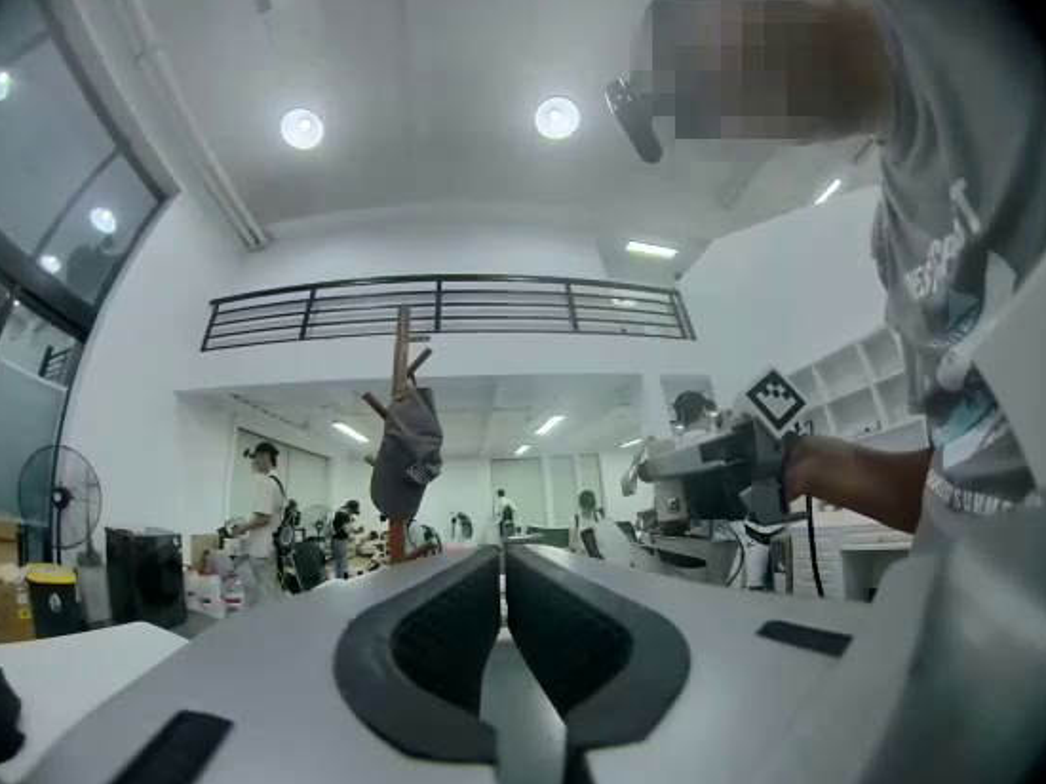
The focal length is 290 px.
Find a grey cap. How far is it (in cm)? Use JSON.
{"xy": [407, 457], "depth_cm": 49.8}
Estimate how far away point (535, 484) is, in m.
5.980
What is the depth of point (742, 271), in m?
2.268
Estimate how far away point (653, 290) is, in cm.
331.0
